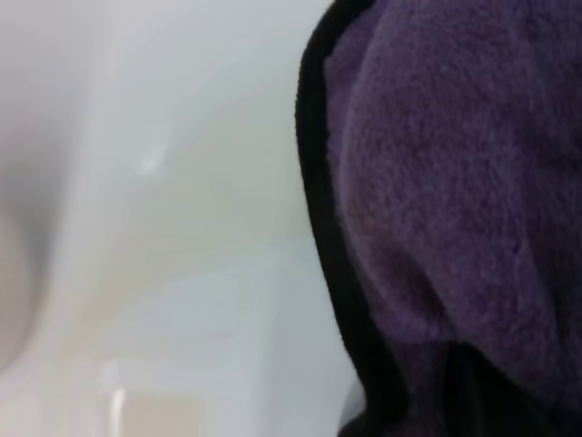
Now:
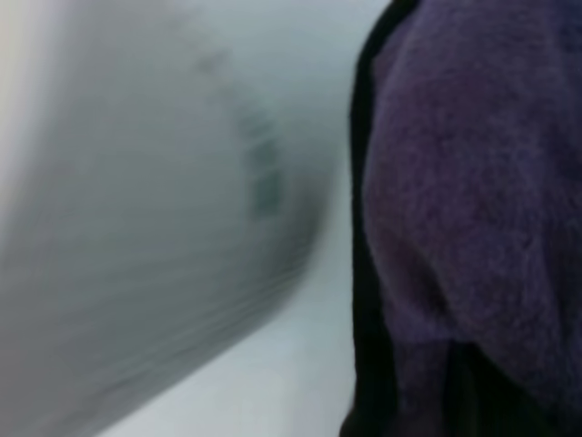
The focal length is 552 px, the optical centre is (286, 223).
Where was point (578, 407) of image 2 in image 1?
on the gripper
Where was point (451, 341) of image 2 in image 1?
on the gripper
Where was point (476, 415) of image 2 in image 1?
on the gripper
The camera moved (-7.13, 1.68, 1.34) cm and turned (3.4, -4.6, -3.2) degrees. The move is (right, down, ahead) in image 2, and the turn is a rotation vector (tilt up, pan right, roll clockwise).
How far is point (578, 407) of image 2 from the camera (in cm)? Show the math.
In image 1: it moves with the camera, so can't triangulate
Estimated depth: about 10.6 cm
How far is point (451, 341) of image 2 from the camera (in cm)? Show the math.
In image 1: it moves with the camera, so can't triangulate
Estimated depth: about 11.3 cm
